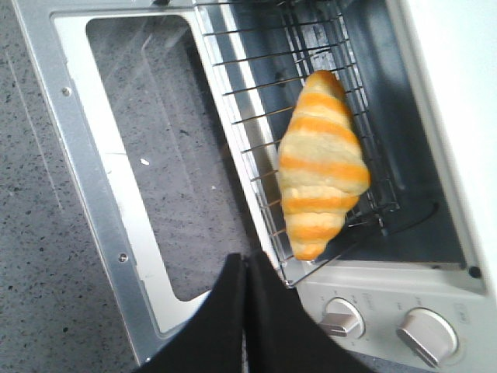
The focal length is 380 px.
the orange-and-cream striped croissant-shaped bread near (323, 172) length estimate: 0.140 m
the orange-and-cream striped croissant-shaped bread near (323, 172) grasp width: 0.068 m
the orange-and-cream striped croissant-shaped bread near (323, 172) depth from viewpoint: 0.292 m
